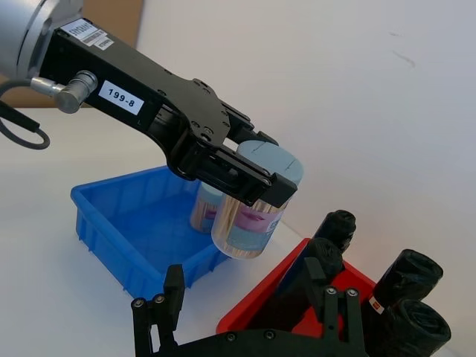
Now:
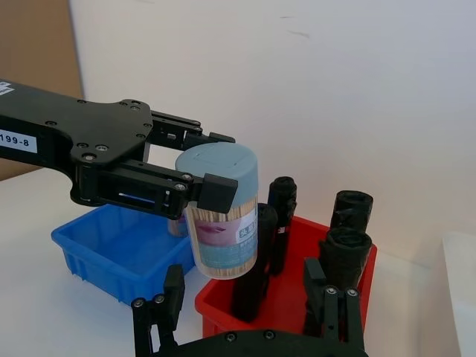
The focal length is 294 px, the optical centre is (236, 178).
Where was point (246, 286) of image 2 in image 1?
[273, 323]
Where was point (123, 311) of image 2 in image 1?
[124, 301]
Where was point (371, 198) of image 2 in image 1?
[441, 270]
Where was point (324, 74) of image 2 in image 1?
[416, 111]
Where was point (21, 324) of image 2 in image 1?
[11, 282]
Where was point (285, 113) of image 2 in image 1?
[353, 138]
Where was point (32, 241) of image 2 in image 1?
[43, 186]
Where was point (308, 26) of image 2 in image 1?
[418, 53]
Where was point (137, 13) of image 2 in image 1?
out of view
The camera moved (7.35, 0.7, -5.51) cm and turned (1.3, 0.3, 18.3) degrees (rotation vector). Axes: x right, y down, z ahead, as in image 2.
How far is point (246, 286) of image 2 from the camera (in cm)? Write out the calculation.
Same point in image 1: (273, 323)
Lens distortion: small
Corrected for the turn = (273, 323) rotated by (-1.3, -0.3, -18.3) degrees = (317, 312)
Shift in x = 317 - 246 = 71 px
Pixels from centre = 317 - 236 = 81 px
Depth = (focal length × move right - pixels from centre × move ahead) / shift = (294 × 7.35 - 81 × (-5.51)) / 71 = (2160.9 - (-446.31)) / 71 = 2607.21 / 71 = 36.7 cm
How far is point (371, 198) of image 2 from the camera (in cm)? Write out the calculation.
Same point in image 1: (441, 270)
Lens distortion: small
Corrected for the turn = (441, 270) rotated by (-1.3, -0.3, -18.3) degrees = (459, 208)
Shift in x = 459 - 371 = 88 px
Pixels from centre = 459 - 236 = 223 px
Depth = (focal length × move right - pixels from centre × move ahead) / shift = (294 × 7.35 - 223 × (-5.51)) / 88 = (2160.9 - (-1228.73)) / 88 = 3389.63 / 88 = 38.5 cm
